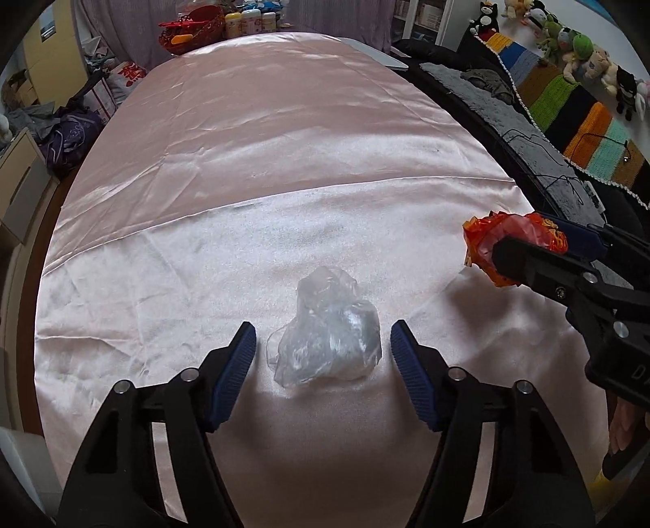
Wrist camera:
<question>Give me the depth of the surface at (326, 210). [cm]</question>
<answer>The surface at (326, 210) sits 17.0cm from the camera.</answer>
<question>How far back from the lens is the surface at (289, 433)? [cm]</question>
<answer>The estimated depth of the surface at (289, 433) from the camera is 10.6cm.</answer>
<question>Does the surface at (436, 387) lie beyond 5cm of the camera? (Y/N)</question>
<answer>Y</answer>
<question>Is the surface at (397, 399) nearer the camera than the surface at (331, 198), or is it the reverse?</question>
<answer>Of the surface at (397, 399) and the surface at (331, 198), the one in front from the camera's view is the surface at (397, 399).</answer>
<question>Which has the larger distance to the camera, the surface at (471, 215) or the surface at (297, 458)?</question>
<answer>Between the surface at (471, 215) and the surface at (297, 458), the more distant from the lens is the surface at (471, 215).</answer>
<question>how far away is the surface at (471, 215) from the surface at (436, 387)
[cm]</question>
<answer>The distance from the surface at (436, 387) to the surface at (471, 215) is 16.0cm.</answer>
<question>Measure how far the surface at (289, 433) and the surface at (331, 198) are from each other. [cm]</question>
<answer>Between the surface at (289, 433) and the surface at (331, 198), the distance is 15.2cm.</answer>
